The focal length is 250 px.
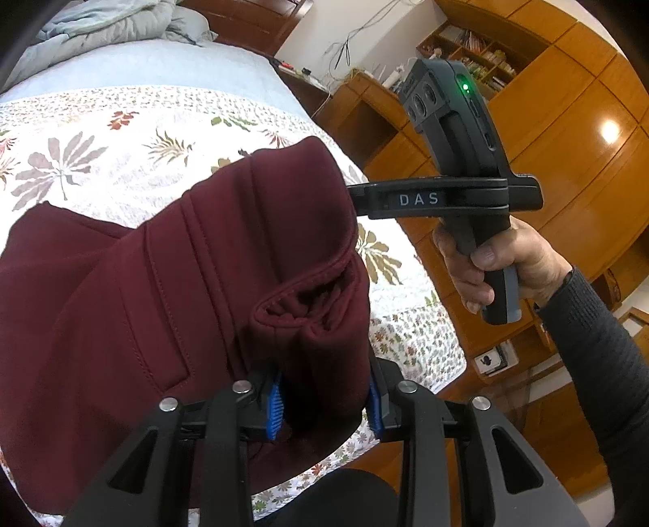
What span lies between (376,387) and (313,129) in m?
0.846

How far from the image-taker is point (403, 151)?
1.415 metres

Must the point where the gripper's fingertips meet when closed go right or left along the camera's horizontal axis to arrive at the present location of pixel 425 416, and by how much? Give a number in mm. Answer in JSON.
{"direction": "right", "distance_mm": 30}

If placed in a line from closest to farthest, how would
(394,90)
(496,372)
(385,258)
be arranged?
1. (385,258)
2. (496,372)
3. (394,90)

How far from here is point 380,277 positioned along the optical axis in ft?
1.418

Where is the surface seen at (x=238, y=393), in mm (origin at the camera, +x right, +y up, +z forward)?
(-29, -40, 75)

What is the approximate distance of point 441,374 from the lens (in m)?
0.401

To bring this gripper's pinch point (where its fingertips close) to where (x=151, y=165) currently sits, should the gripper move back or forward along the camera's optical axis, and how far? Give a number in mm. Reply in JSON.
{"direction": "forward", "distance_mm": 128}

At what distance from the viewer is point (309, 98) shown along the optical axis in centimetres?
144.9

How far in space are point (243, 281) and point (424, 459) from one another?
112mm

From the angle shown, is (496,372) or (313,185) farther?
(496,372)

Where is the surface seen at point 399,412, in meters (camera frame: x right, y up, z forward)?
(0.025, -0.044, 0.070)

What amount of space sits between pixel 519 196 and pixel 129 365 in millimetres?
266

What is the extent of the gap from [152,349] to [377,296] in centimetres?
33.0

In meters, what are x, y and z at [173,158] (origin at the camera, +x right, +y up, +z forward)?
(-0.217, 0.169, 0.287)

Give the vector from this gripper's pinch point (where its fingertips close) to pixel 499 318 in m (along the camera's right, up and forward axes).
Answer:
(0.130, 0.003, 0.019)

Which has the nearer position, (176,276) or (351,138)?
(176,276)

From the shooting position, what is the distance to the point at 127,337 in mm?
121

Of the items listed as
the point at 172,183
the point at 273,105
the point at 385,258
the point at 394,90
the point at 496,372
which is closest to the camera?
the point at 172,183

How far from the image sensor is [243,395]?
0.243ft

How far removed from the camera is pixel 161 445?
1.82 inches

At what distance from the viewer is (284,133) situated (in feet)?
1.846

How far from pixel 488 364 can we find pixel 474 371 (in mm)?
95

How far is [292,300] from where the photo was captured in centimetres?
10.1

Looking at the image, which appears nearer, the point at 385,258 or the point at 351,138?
the point at 385,258

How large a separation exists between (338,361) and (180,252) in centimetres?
10.2

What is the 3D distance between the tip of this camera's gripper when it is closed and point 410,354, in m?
0.284
